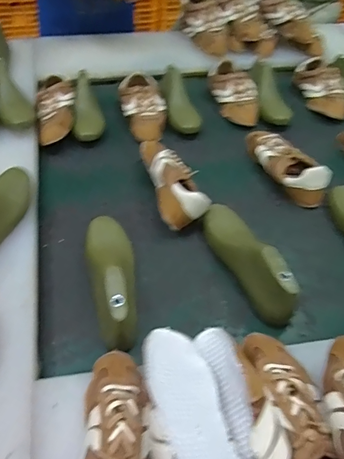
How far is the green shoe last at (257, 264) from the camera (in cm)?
62.4
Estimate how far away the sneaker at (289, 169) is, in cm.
81.1
